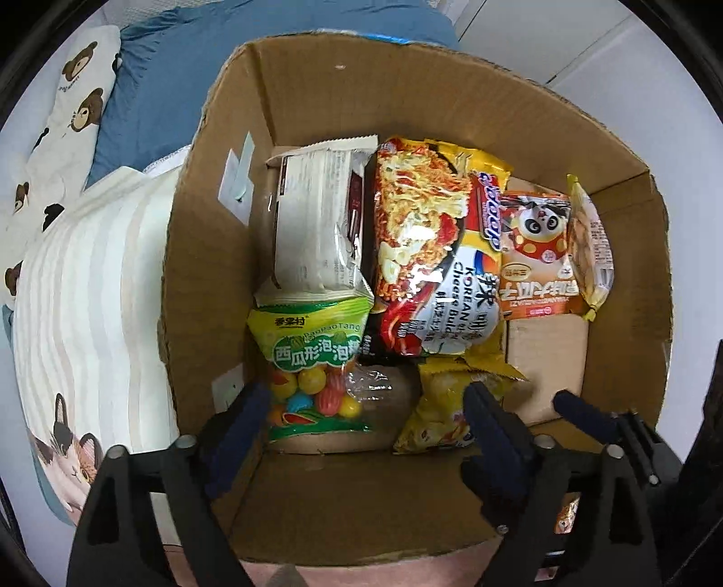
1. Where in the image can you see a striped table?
This image doesn't seem to have a striped table in it.
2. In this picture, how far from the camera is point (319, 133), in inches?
6.3 in.
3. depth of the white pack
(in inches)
5.8 in.
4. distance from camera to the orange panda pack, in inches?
6.7 in.
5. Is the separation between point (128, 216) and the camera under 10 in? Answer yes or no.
Yes.
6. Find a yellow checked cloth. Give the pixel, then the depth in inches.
I don't see a yellow checked cloth.
